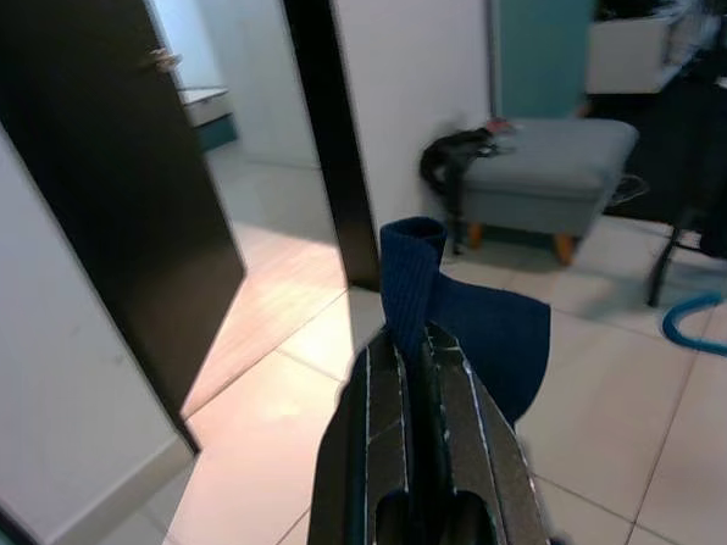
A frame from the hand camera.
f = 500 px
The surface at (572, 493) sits 0.91 m from the camera.
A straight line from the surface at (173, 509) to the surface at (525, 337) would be 1.12 m long.
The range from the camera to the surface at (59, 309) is 0.86 m.
